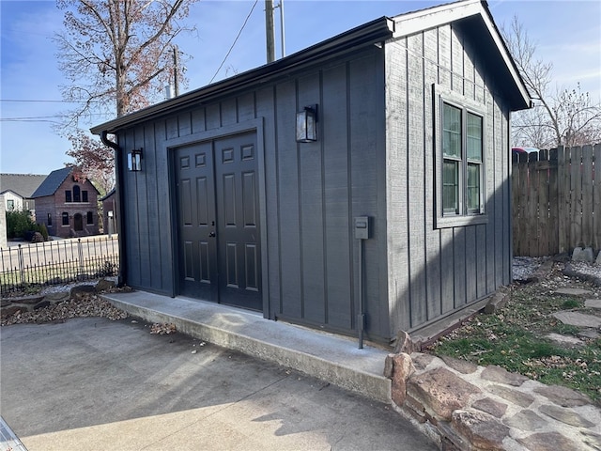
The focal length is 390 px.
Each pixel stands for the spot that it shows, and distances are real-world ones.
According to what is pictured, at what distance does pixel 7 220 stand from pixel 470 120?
31.7m

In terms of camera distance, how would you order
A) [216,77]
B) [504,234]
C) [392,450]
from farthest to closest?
[216,77] > [504,234] > [392,450]

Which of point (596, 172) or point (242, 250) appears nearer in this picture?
point (242, 250)

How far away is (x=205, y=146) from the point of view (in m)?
5.00

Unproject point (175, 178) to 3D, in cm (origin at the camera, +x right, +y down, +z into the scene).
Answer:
(-176, -65, 549)

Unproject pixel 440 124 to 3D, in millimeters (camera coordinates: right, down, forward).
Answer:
(1413, -1016, 3947)

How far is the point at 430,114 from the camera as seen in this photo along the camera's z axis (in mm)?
3818

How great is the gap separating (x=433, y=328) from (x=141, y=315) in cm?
365

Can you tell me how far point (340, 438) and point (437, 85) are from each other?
3.29 meters

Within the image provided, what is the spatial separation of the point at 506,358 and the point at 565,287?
292 cm

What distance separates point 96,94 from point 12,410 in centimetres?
1022

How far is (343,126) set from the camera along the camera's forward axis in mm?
3494

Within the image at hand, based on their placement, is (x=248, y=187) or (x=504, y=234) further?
(x=504, y=234)

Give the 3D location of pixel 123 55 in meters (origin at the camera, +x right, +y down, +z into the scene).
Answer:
(-4.74, -4.54, 10.50)

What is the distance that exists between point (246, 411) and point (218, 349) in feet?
4.23

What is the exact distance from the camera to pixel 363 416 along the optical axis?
258 centimetres

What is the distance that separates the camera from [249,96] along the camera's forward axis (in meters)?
4.30

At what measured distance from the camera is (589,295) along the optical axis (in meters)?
4.77

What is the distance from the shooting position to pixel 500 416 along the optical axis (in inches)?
82.8

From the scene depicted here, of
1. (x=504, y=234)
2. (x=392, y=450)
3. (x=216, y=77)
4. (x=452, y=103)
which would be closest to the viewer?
(x=392, y=450)

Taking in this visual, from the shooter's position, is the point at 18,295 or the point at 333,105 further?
the point at 18,295

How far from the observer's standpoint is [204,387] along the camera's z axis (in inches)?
122

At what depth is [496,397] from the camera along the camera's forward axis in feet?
7.64
